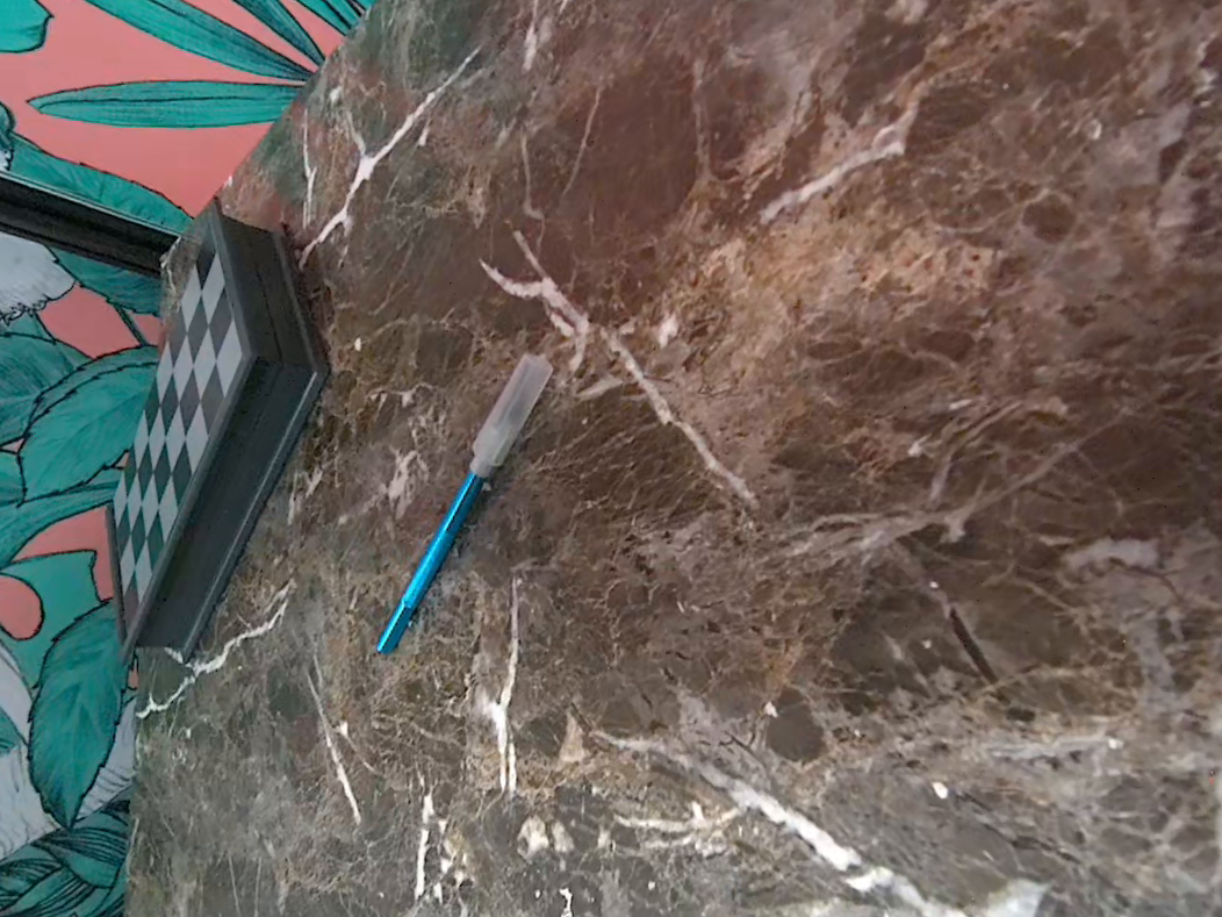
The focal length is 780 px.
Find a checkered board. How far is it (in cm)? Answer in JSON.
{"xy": [237, 360], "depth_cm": 39.4}
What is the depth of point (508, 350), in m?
0.297
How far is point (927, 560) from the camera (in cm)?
17.8
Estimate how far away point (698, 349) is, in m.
0.230
